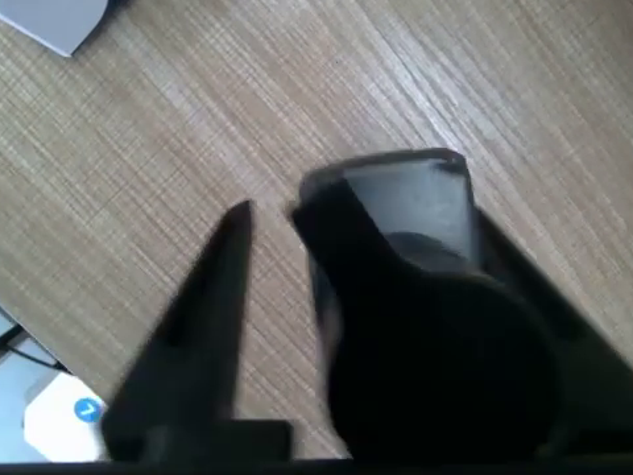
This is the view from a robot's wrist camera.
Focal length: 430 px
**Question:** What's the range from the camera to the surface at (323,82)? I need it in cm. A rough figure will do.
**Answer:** 18 centimeters

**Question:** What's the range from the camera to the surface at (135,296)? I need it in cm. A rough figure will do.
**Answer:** 19 centimeters

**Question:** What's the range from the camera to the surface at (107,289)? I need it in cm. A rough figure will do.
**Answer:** 19 centimeters

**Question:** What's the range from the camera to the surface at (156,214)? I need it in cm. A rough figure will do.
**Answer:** 19 centimeters

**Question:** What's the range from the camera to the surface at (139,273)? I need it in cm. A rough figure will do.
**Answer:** 19 centimeters

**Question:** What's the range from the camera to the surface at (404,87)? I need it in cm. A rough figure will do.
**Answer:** 18 centimeters

